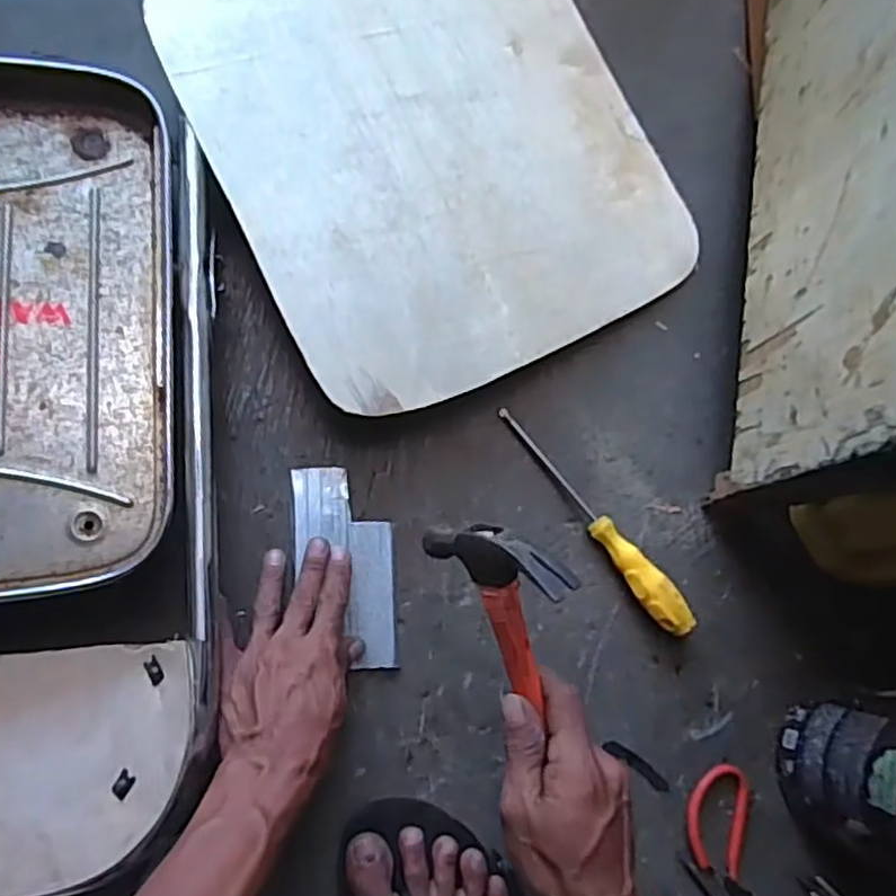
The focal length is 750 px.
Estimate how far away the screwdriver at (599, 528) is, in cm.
59.5
